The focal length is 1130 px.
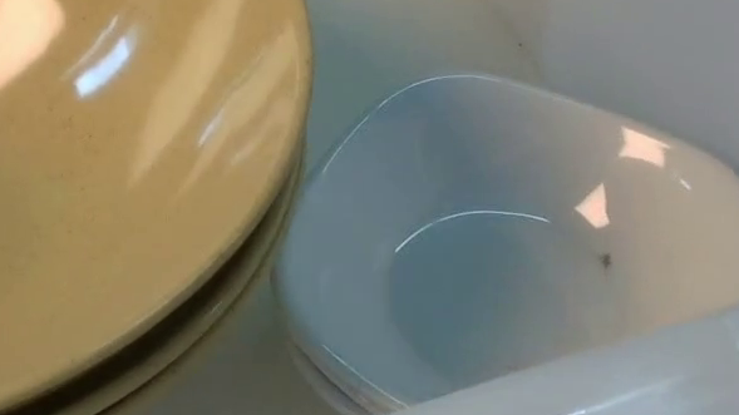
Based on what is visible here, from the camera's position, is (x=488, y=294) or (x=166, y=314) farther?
(x=488, y=294)

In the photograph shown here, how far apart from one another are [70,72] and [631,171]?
16.5 centimetres

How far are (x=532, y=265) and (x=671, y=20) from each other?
0.081 metres

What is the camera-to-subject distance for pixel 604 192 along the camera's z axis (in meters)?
0.337

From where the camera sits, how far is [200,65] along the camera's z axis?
0.978ft

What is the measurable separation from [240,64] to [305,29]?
0.078 feet

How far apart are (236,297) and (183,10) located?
0.323 feet

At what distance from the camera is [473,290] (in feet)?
1.070

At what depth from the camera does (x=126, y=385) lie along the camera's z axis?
0.218m

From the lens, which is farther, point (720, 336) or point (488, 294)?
point (488, 294)

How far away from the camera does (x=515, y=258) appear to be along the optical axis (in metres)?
0.334

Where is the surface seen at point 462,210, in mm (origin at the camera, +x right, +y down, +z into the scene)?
(27, 1, 340)

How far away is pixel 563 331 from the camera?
319mm

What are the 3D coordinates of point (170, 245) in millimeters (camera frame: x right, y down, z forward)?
(-48, 9, 271)

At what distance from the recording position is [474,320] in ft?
1.046

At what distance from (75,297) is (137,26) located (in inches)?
3.19

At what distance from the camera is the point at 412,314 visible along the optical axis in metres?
0.318

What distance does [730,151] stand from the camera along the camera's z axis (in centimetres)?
32.9

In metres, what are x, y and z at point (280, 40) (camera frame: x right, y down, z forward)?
(-0.021, -0.040, 0.272)
